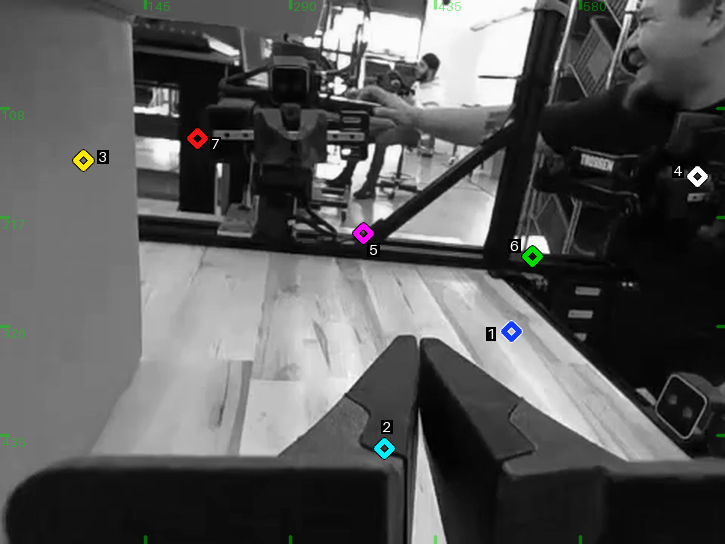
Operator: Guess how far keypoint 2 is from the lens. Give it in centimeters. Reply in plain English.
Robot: Relative to the camera, keypoint 2 sits at a depth of 6.0cm.
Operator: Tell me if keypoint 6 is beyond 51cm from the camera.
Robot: Yes
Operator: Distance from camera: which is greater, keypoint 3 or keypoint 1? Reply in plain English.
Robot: Of keypoint 3 and keypoint 1, the more remote from the camera is keypoint 1.
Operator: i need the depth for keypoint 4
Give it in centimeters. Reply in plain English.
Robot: The depth of keypoint 4 is 66.4cm.
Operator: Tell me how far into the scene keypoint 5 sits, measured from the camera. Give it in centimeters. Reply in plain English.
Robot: The camera is separated from keypoint 5 by 76.2cm.
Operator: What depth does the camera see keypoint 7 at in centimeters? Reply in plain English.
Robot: From the viewpoint of this photo, keypoint 7 is 96.5cm away.
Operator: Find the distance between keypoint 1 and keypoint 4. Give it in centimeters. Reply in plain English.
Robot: A straight line from keypoint 1 to keypoint 4 would be 37.0cm long.
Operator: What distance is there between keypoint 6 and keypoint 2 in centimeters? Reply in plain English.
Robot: The estimated distance from keypoint 2 to keypoint 6 is 81.7cm.
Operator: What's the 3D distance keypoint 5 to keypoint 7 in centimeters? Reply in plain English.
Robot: The actual distance between keypoint 5 and keypoint 7 is close to 43.2cm.
